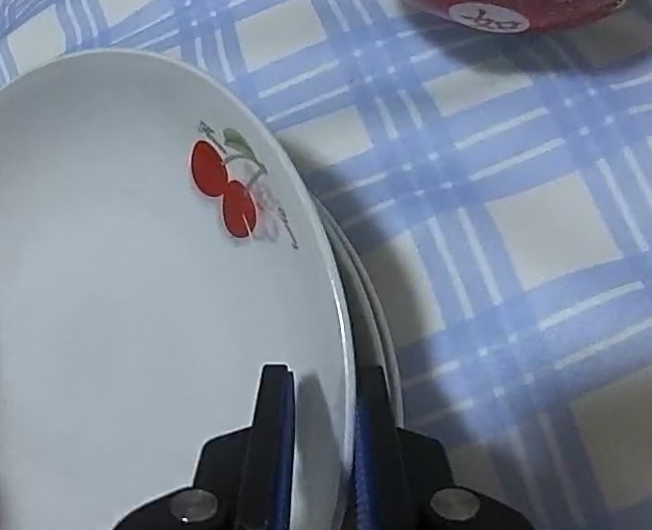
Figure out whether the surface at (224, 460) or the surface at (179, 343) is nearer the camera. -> surface at (224, 460)
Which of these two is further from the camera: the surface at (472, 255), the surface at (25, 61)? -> surface at (25, 61)
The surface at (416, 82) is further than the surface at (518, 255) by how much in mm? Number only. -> 32
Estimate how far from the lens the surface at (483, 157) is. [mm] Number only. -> 165
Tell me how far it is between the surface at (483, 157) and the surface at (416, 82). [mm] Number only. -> 35
